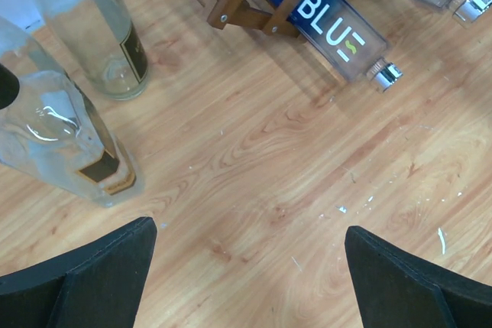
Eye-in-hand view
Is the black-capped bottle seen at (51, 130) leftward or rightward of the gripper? Left for the black-capped bottle seen at (51, 130).
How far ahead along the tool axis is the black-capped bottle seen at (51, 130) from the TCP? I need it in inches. 4 inches or so.
